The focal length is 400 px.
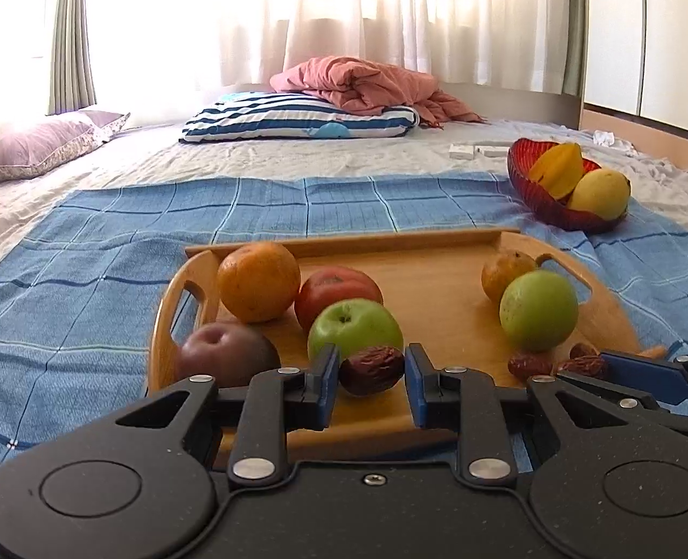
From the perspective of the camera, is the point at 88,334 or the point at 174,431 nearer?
the point at 174,431

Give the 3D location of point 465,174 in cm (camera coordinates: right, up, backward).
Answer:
(21.7, 18.8, -68.5)

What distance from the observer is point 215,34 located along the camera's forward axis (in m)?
1.384

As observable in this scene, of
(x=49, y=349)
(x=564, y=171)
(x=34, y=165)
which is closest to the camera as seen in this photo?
(x=49, y=349)

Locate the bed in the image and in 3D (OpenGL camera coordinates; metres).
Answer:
[106,260], at (-0.280, 0.018, -0.414)

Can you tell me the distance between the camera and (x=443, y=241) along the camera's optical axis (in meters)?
0.445

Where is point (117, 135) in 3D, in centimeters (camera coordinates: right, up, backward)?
(-96.1, 57.8, -141.2)

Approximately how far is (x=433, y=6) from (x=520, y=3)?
439 millimetres

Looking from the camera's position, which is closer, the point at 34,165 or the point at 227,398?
the point at 227,398

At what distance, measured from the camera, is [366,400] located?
25.4 cm

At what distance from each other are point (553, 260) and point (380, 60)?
1.481 metres

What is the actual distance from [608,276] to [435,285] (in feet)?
0.698

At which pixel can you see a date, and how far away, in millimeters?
(370,371), 149 millimeters

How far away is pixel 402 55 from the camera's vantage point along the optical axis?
5.045ft

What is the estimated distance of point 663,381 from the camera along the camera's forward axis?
0.545 feet

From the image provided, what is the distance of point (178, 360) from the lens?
0.225 m

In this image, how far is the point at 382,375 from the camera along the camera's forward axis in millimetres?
149

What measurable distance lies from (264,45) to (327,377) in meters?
1.688

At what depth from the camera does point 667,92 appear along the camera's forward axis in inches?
38.10
